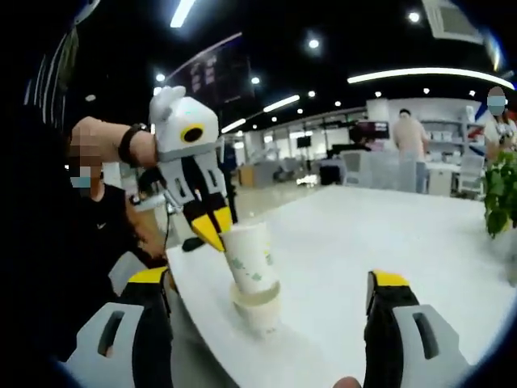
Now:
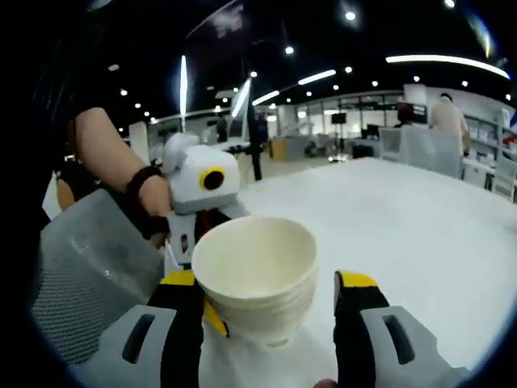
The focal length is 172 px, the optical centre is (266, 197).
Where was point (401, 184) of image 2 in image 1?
[356, 212]
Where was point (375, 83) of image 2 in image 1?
[338, 103]
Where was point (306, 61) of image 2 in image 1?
[272, 89]
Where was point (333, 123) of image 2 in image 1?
[299, 147]
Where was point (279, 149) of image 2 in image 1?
[248, 177]
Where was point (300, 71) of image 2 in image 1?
[266, 99]
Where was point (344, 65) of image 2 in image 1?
[307, 90]
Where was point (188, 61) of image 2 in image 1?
hidden
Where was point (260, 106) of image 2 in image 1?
[227, 134]
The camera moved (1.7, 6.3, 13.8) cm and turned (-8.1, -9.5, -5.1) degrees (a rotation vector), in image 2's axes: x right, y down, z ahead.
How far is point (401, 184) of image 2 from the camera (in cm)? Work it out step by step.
In image 1: (356, 212)
Lens distortion: too large to triangulate
Depth by eye ≈ 49.2 cm
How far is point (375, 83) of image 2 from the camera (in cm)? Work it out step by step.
In image 1: (338, 103)
Lens distortion: too large to triangulate
Depth by eye ≈ 351.1 cm
